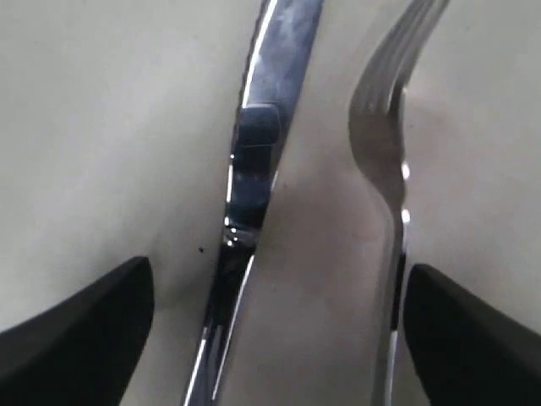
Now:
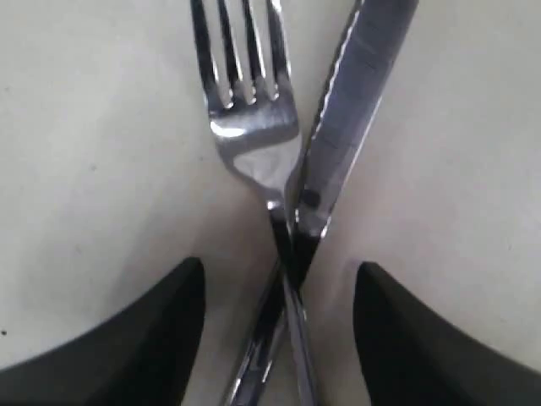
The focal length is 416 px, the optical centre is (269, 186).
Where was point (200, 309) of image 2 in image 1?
on the gripper
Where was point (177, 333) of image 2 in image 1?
on the gripper
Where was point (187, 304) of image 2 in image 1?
on the gripper
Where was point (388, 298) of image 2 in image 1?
on the gripper
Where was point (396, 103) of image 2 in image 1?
out of view
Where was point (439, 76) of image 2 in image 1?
out of view
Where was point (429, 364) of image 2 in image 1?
on the gripper
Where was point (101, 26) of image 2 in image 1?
out of view
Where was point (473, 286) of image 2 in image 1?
out of view
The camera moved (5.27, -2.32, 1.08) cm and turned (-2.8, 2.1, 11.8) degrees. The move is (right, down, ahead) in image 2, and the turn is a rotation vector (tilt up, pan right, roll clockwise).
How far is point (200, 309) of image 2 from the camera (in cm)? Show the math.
In image 1: it moves with the camera, so can't triangulate
Depth ≈ 11.3 cm
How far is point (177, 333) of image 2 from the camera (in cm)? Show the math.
In image 1: it moves with the camera, so can't triangulate
Depth ≈ 9.2 cm
